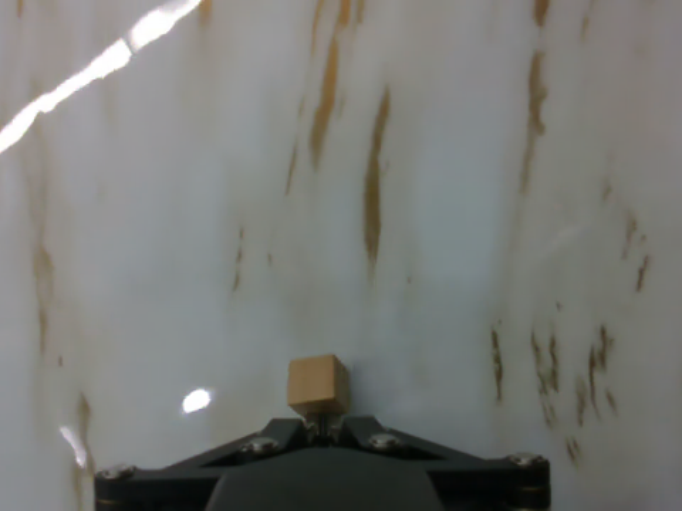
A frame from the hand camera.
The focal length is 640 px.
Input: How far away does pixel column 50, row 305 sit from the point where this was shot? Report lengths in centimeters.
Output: 30.2 centimeters
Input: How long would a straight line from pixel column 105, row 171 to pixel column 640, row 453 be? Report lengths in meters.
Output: 0.251 meters
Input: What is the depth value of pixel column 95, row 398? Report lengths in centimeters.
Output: 30.0 centimeters
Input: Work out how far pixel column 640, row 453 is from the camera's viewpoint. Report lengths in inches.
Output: 9.7 inches
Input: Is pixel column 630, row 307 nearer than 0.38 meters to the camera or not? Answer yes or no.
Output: yes
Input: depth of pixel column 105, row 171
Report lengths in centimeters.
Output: 29.0 centimeters
